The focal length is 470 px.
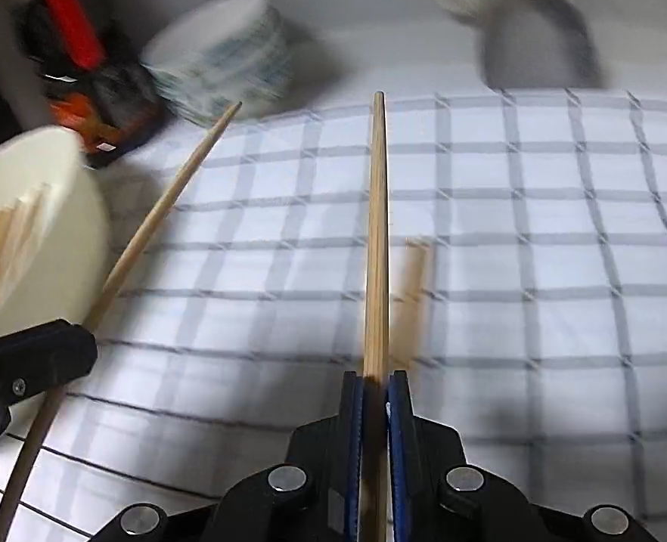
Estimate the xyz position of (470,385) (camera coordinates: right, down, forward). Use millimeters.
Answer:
(63, 53, 205)

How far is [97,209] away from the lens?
306 millimetres

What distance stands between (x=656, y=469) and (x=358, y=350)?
15.6 cm

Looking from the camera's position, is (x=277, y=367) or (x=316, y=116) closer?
(x=277, y=367)

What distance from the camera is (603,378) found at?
187mm

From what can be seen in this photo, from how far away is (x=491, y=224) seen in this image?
26.3 cm

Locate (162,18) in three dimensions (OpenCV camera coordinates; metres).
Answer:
(-0.183, -0.263, 0.413)

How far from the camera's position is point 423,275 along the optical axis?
0.249 meters

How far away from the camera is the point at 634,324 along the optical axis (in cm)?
19.8

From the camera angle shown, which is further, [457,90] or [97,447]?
[457,90]

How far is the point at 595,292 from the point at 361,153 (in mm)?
181

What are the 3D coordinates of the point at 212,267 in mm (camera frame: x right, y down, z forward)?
(-78, -3, 295)

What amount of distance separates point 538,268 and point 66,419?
29.1 centimetres

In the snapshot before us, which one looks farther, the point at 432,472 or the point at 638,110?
the point at 638,110

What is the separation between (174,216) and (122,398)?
0.486 feet

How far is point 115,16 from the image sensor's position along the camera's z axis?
1.352 feet

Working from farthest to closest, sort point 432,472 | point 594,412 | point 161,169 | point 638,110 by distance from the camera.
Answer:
point 161,169 > point 638,110 > point 594,412 > point 432,472

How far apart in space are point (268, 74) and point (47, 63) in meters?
0.225

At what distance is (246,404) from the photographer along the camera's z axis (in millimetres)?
227

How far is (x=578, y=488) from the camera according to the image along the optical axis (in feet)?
0.528

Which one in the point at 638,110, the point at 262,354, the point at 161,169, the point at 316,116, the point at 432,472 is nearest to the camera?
the point at 432,472

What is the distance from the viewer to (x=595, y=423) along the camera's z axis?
0.578ft

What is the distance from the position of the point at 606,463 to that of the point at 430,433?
128mm
